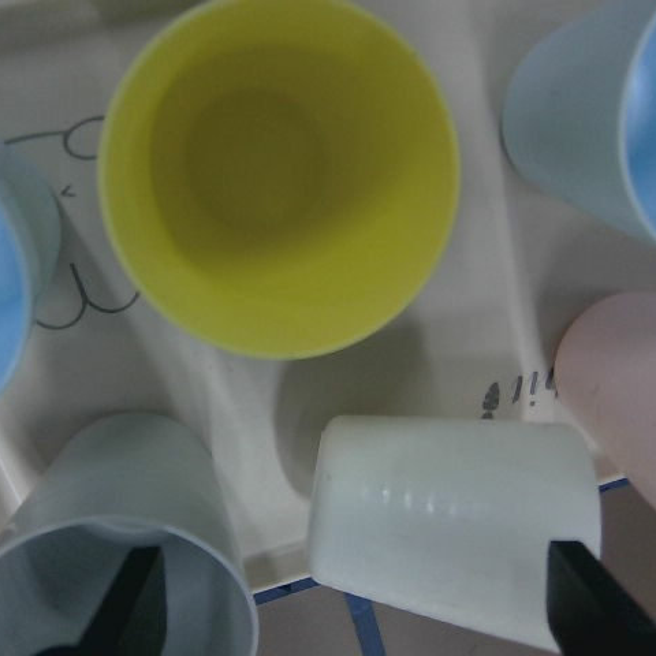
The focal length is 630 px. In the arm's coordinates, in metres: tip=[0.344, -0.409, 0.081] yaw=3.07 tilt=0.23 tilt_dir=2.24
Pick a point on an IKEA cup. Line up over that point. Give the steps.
IKEA cup: pixel (619, 112)
Spot straight below the gripper: (322, 477)
Offset right in the image ≈ 0.059 m
Offset up in the image ≈ 0.105 m
Image right, in the arm's axes = (cos(yaw), sin(yaw)) = (cos(3.07), sin(3.07)) = (-0.997, 0.072)
Image up, in the arm's axes = (-sin(yaw), cos(yaw)) = (-0.072, -0.997)
Move = offset right × image right + offset up × image up = 0.059 × (-0.997, 0.072) + 0.105 × (-0.072, -0.997) = (-0.066, -0.100) m
New position = tip + move = (0.344, -0.409) + (-0.066, -0.100) = (0.278, -0.509) m
Distance to move = √((-0.066)² + (-0.100)²) = 0.120 m
Lined up before the move (within 0.02 m)? 0.120 ≥ 0.02, so no
